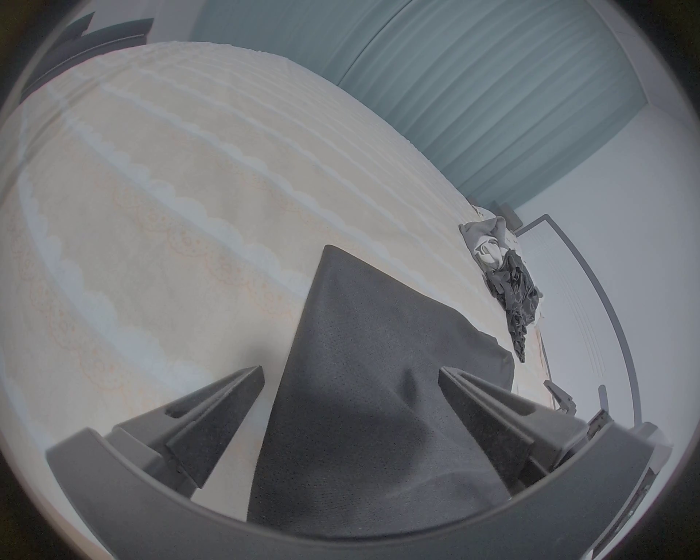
Prompt: Determine whether pixel (312,197) or pixel (225,208) is closer to the camera.
Response: pixel (225,208)

Prompt: Is pixel (293,347) further back in the scene than pixel (347,296)? True or false?
Response: false

Prompt: Given pixel (196,247) and pixel (446,142), return the one closer to the camera.
Response: pixel (196,247)

Prompt: What distance is pixel (452,316) from the camera at in m?
Response: 0.189

